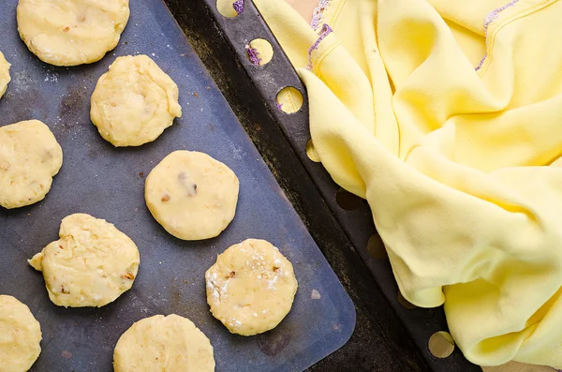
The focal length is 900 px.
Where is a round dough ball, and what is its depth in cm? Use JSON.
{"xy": [87, 262], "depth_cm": 55.7}
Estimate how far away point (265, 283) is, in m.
0.570
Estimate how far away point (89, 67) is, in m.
0.589
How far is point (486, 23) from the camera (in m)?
0.588
